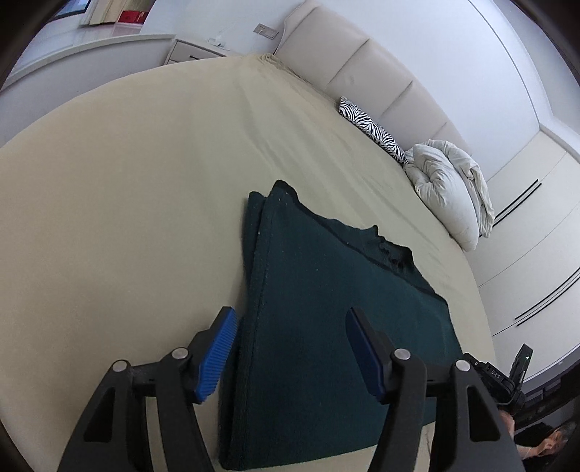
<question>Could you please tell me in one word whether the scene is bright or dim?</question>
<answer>Bright</answer>
<question>Give the depth of the folded dark green garment near (326, 326) relative to the camera. (in inches) Tell me briefly.</question>
<answer>Roughly 7.0 in from the viewpoint.</answer>
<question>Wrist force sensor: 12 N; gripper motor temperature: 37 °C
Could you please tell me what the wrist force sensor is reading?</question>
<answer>12 N</answer>
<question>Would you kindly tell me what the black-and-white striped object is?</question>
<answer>It appears to be a zebra-patterned cushion or piece of fabric.</answer>
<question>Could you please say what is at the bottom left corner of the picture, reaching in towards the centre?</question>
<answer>A black and blue robot gripper</answer>
